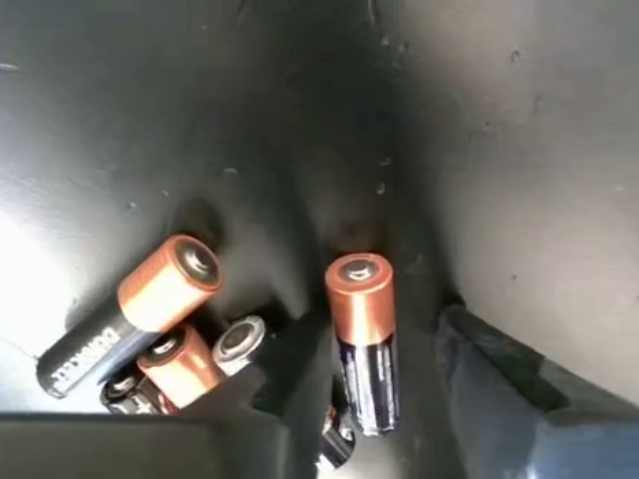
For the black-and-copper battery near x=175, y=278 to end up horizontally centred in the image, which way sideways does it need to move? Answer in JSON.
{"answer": "right"}
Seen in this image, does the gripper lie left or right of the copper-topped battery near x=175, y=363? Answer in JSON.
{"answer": "right"}
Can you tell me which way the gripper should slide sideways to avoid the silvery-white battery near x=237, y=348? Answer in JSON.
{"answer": "right"}
